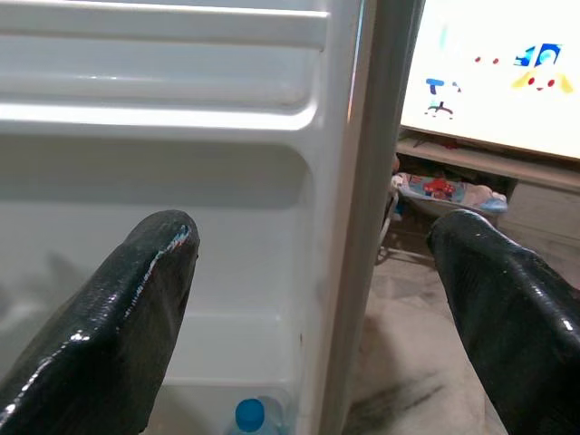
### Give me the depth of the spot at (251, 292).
30.3 centimeters

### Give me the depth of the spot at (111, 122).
18.2 centimeters

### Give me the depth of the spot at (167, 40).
15.4 centimeters

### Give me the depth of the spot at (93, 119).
18.2 centimeters

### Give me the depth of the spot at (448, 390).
99.5 centimeters

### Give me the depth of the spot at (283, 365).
27.9 centimeters

